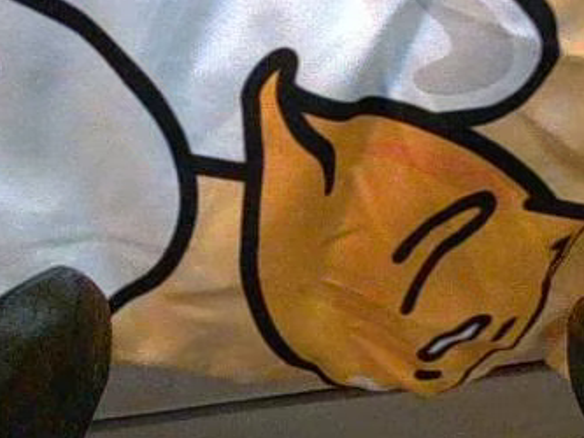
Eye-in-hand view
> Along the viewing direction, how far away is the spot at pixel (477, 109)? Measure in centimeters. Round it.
21 centimeters.
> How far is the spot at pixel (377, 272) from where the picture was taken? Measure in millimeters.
233 millimeters.
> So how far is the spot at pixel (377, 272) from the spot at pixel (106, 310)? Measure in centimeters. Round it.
14 centimeters.
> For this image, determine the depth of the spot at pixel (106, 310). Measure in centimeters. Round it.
11 centimeters.
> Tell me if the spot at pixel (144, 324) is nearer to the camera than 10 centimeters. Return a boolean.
False
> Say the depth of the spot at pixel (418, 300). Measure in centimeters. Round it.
24 centimeters.
